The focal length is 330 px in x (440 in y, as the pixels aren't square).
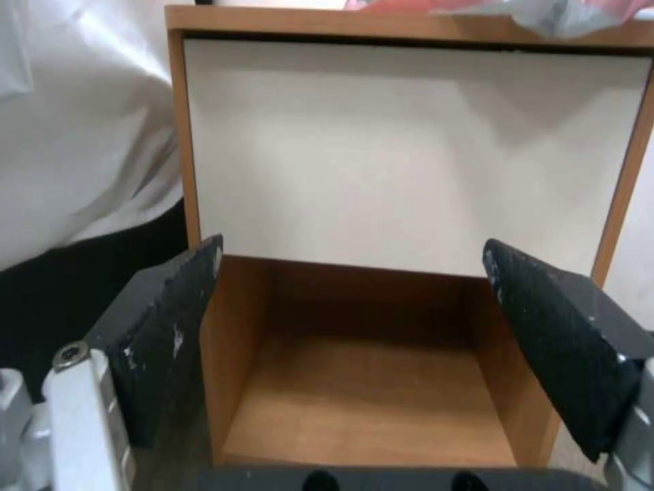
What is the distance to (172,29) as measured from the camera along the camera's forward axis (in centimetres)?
26.6

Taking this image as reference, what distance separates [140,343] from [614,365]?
10.3cm

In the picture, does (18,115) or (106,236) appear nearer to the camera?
(18,115)

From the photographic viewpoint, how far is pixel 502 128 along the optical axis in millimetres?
266

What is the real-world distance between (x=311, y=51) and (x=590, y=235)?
264 mm

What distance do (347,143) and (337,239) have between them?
0.221 ft

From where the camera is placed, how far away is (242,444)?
0.44 metres

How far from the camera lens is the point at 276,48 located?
26.4 centimetres

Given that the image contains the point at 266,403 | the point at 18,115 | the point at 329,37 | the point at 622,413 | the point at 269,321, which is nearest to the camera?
the point at 622,413

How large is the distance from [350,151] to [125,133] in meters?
0.20

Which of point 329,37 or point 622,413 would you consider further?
point 329,37

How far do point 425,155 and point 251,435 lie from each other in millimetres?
355

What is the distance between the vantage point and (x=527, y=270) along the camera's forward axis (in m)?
0.09

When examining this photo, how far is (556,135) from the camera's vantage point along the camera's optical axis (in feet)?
0.86

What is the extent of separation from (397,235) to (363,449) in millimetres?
247

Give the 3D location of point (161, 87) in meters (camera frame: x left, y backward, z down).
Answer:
(0.169, -0.338, -0.121)

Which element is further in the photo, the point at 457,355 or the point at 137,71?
the point at 457,355

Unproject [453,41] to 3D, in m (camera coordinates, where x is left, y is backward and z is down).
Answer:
(-0.093, -0.244, -0.113)

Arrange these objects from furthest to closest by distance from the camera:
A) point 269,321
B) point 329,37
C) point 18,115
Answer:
point 269,321 > point 329,37 > point 18,115

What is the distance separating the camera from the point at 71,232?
9.70 inches

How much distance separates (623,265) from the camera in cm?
61.6

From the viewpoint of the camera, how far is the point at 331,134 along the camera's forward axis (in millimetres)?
281

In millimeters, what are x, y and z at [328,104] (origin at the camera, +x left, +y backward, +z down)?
(-1, -274, -87)
